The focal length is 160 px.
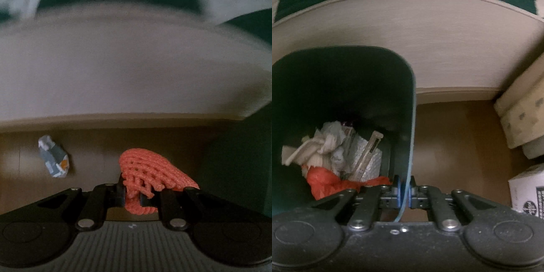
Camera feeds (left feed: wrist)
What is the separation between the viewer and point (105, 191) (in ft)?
0.294

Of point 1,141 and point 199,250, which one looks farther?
point 1,141

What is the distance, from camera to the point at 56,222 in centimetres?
5.3

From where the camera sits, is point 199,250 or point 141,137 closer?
point 199,250

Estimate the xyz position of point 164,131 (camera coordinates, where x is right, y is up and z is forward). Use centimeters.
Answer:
(7.8, 1.2, 41.8)

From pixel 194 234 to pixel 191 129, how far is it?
1.324 ft

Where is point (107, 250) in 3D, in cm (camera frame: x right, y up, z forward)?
(-1.0, -4.0, 4.3)

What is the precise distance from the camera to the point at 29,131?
390 mm

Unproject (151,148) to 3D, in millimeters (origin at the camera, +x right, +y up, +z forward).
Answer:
(41, -31, 407)

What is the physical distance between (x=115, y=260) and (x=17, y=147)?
1.620ft

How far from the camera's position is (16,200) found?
1.132ft

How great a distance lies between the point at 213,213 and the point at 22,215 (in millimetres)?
90

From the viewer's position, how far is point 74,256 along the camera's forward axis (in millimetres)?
38

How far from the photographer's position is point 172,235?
2.01 inches

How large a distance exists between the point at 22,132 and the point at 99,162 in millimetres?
268

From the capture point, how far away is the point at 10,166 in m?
0.363

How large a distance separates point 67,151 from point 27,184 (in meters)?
0.168

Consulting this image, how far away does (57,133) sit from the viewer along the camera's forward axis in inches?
15.72

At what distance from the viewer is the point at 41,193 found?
1.180ft

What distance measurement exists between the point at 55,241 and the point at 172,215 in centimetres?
5.1

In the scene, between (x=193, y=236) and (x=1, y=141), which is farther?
(x=1, y=141)
